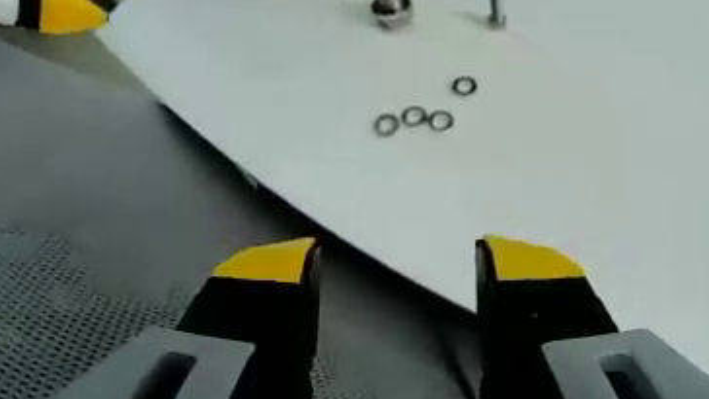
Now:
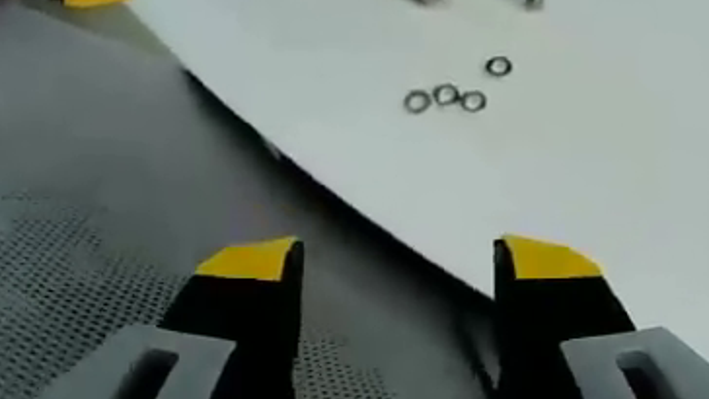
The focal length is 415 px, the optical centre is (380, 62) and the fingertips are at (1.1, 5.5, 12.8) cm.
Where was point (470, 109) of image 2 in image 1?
[438, 128]
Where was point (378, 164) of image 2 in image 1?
[351, 188]
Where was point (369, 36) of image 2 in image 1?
[337, 63]
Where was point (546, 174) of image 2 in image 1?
[516, 187]
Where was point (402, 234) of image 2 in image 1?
[380, 256]
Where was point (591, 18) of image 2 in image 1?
[554, 34]
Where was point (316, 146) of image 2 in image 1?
[290, 174]
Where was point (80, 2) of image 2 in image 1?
[55, 30]
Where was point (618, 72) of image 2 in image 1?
[583, 85]
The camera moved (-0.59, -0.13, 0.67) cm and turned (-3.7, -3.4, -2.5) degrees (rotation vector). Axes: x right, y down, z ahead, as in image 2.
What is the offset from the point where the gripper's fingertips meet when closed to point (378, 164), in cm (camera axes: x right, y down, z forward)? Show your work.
Match in image 1: (351, 188)
Lens distortion: small
With the camera's turn undone = (351, 188) rotated by (3.7, 3.4, 2.5) degrees = (371, 158)
Shift in x = 371 − 378 = -7 px, too small to triangulate
Depth by eye ≈ 27.2 cm
Right of the camera ≈ -0.1 cm
Down from the camera ≈ 6.9 cm
From the fingertips = (right, down, depth) − fingertips = (-0.1, 6.9, 27.2) − (1.1, 5.5, 12.8) = (-1.2, 1.4, 14.4) cm
If I closed now, would that point be between the fingertips? no
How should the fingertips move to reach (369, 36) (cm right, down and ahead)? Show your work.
Match in image 1: (337, 63)
Lens distortion: small
With the camera's turn undone = (337, 63) rotated by (3.7, 3.4, 2.5) degrees = (362, 35)
Shift in x = 362 − 369 = -7 px, too small to triangulate
Depth by eye ≈ 34.8 cm
Right of the camera = (x − centre x) × depth ÷ focal length = (369 − 380) × 34.8 ÷ 415 = -0.9 cm
Down from the camera = (y − centre y) × depth ÷ focal length = (36 − 62) × 34.8 ÷ 415 = -2.2 cm
From the fingertips = (right, down, depth) − fingertips = (-0.9, -2.2, 34.8) − (1.1, 5.5, 12.8) = (-2.0, -7.7, 22.0) cm
If I closed now, would that point be between the fingertips? no
